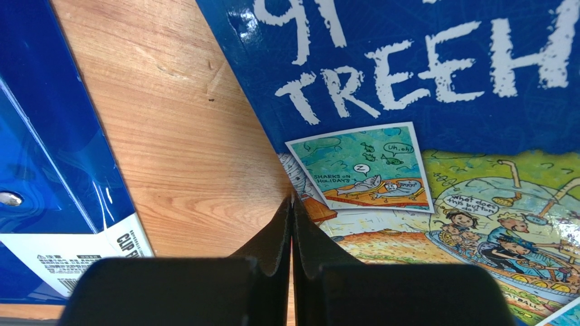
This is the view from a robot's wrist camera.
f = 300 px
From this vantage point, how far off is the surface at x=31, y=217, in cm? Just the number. 12.4
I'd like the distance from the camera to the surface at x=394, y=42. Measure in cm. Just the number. 6.8
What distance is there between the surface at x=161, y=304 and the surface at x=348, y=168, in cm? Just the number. 7.9
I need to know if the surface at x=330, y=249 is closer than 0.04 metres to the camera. no
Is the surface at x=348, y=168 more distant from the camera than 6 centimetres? yes
